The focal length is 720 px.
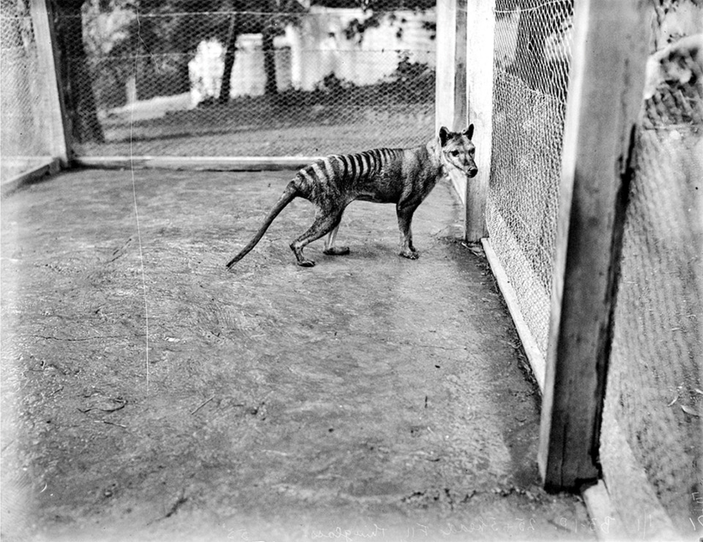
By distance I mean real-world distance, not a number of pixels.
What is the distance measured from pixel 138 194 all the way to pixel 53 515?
194 inches

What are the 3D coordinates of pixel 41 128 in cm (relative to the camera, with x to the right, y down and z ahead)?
(-345, -159, 799)

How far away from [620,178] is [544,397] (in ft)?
2.36

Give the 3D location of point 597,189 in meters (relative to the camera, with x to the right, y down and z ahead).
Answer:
(0.67, -0.22, 1.96)

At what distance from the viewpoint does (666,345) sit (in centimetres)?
321

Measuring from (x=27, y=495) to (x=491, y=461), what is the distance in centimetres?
150

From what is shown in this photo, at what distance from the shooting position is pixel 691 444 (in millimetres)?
2537

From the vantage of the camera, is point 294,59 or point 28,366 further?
point 294,59

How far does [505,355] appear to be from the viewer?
326cm

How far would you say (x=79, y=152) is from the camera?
27.3 feet

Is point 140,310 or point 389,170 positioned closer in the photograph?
point 140,310

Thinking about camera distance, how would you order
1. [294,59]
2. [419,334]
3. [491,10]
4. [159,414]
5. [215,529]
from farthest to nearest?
[294,59], [491,10], [419,334], [159,414], [215,529]

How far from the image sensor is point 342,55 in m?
8.07

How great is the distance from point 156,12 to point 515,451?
7520 millimetres

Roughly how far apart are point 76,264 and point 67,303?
73cm

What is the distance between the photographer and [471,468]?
2.37 metres

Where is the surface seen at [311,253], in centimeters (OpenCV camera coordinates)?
(-27, -12, 480)

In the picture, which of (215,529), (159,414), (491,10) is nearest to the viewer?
(215,529)

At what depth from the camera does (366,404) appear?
280cm

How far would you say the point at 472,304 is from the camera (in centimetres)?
389

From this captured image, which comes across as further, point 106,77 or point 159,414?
point 106,77

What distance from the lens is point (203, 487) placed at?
7.52 ft

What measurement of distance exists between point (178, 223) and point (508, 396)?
342 cm
